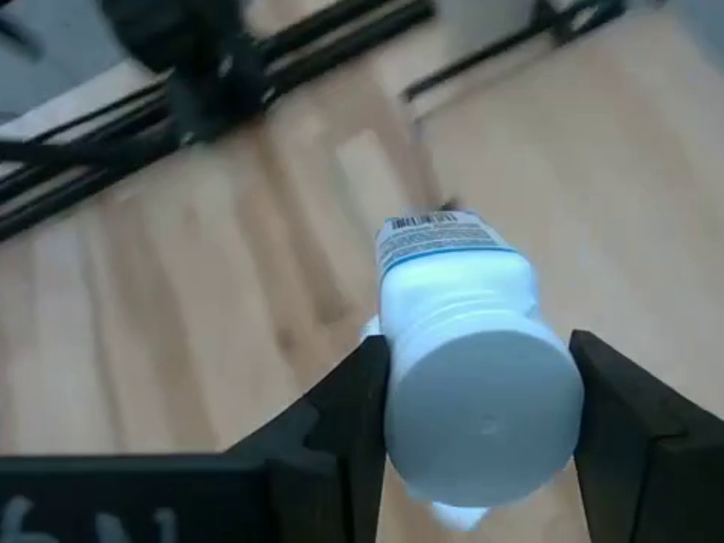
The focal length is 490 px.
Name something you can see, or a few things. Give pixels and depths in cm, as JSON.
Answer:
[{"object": "large white bottle", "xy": [465, 370], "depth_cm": 8.3}]

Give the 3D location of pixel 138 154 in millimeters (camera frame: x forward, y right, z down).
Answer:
(626, -270, -142)

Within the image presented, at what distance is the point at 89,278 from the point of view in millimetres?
597

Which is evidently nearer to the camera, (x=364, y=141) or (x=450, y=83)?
(x=450, y=83)

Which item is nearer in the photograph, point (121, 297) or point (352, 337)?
point (352, 337)

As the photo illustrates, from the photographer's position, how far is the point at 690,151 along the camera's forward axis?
0.289 metres

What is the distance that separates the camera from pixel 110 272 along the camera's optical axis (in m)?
0.592

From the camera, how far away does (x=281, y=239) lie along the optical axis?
0.539 m

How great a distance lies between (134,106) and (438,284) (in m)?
0.672

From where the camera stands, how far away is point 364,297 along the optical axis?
48.6cm

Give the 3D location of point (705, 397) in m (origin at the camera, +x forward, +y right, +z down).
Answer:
(0.245, 0.187, 0.069)

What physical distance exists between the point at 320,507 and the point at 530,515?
39.5 cm

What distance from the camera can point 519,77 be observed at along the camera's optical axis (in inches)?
13.49

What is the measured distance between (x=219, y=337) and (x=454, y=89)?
1.108 ft

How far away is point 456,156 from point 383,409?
27.8 cm

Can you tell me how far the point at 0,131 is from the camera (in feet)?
2.382

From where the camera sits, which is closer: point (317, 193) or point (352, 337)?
point (352, 337)

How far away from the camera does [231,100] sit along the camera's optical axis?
1.957 feet
